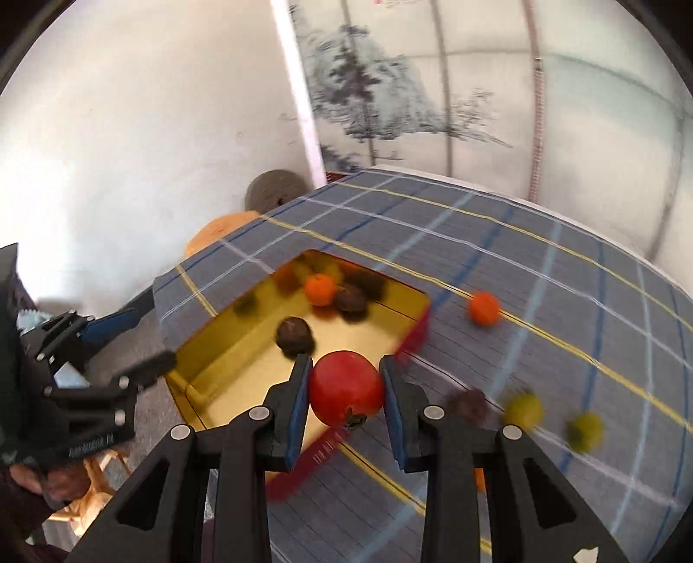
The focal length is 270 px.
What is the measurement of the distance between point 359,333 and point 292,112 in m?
1.811

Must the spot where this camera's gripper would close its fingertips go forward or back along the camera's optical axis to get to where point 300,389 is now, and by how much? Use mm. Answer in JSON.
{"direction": "back", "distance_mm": 39}

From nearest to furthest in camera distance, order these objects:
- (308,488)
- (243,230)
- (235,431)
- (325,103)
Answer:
(235,431) < (308,488) < (243,230) < (325,103)

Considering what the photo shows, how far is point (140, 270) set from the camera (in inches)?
52.11

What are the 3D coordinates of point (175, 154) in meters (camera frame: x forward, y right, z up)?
(1.162, -0.980, 0.813)

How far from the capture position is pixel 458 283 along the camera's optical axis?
316 millimetres

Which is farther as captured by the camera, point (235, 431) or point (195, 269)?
point (195, 269)

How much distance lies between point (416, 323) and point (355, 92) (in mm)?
1460

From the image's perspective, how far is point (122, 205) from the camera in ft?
3.528

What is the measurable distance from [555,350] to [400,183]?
0.507 metres

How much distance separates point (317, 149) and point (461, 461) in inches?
76.72

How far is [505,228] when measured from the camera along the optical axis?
1.304ft

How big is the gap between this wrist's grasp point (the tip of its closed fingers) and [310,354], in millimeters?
154

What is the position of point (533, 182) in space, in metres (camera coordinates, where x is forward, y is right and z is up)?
(0.661, 0.628, 0.374)

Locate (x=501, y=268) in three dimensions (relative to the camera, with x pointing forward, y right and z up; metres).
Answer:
(0.324, 0.218, 0.036)

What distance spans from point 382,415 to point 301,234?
353 mm

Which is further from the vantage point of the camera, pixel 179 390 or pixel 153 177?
pixel 153 177

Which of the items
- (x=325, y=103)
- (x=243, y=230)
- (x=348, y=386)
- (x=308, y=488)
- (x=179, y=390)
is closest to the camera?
(x=348, y=386)

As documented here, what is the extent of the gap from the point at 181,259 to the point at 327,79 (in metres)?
1.448

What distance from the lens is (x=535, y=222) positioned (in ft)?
1.317

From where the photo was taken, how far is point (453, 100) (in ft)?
2.723

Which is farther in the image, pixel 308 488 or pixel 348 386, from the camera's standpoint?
pixel 308 488

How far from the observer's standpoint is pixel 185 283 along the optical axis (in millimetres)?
424

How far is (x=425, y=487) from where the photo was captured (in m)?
0.158

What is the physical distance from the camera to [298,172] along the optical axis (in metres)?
1.769

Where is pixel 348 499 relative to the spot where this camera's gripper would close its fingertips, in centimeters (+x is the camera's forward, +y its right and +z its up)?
(3.2, 0.2, -12.2)

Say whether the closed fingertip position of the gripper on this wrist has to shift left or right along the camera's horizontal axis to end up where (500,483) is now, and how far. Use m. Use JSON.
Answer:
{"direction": "right", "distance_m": 0.039}
